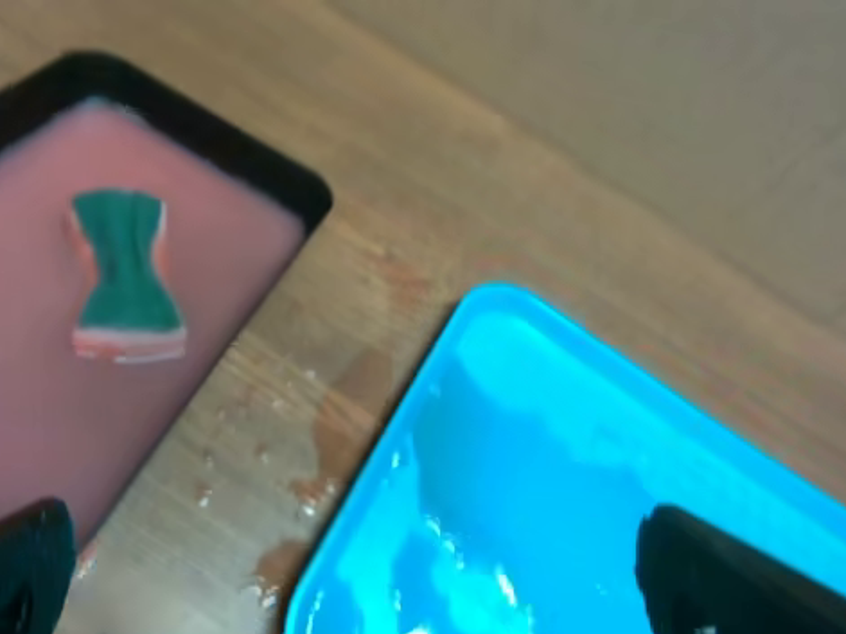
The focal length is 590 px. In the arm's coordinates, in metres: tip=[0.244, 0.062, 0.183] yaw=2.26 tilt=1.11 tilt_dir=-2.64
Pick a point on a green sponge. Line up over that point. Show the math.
Green sponge: at (123, 270)
Going straight down, the gripper lands: below the picture
Gap right in the picture: about -0.066 m
Gap up in the picture: about 0.165 m
Picture right, in the arm's axes = (cos(yaw), sin(yaw)) = (cos(2.26), sin(2.26)) = (-0.636, 0.772)
Picture up, in the arm's axes = (-sin(yaw), cos(yaw)) = (-0.772, -0.636)
Move = gap right * picture right + gap up * picture up = -0.066 * (-0.636, 0.772) + 0.165 * (-0.772, -0.636) = (-0.085, -0.156) m
Goal = tip + move = (0.244, 0.062) + (-0.085, -0.156) = (0.159, -0.094) m
Length of the move = sqrt((-0.085)^2 + (-0.156)^2) = 0.178 m
Lined up before moving (within 0.02 m)? 0.178 >= 0.02, so no
